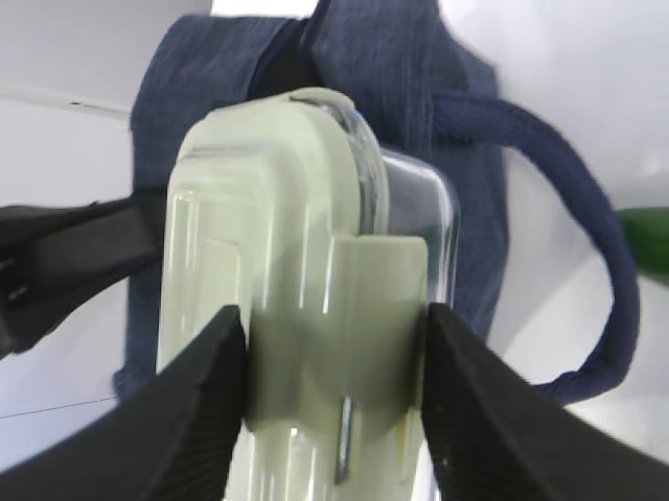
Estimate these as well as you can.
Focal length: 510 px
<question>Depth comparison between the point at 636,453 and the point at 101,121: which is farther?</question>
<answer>The point at 101,121.</answer>
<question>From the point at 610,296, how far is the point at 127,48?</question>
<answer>1.022 m.</answer>
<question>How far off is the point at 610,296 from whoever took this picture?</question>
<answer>0.293 m.</answer>
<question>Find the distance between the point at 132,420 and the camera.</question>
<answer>0.075 m.</answer>
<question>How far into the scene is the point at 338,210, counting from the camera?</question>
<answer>0.097 m.</answer>
